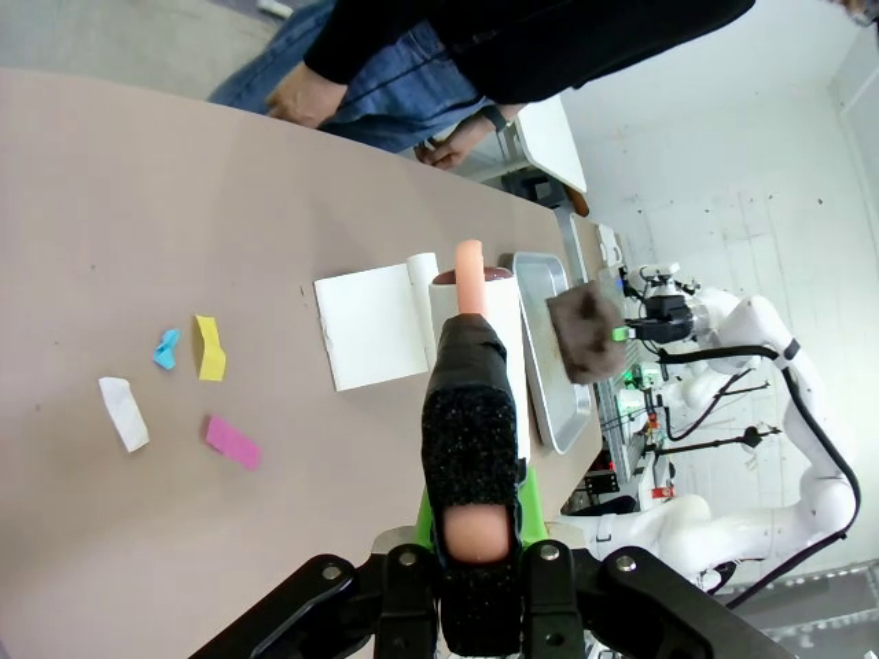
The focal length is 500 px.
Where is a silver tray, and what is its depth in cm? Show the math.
Position in the image: (563, 404)
Opposite edges: (530, 252), (571, 444)
Apparent size = √((571 - 530)² + (444 - 252)²) = 196 px
Real size ≈ 36.2 cm
Distance = focal length · real size / apparent size = 500 · 36.2 / 196 = 92.3 cm
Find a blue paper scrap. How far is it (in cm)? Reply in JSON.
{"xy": [162, 356], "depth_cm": 30.0}
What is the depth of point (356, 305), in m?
0.442
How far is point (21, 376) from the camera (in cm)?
21.4
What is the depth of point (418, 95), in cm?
68.3
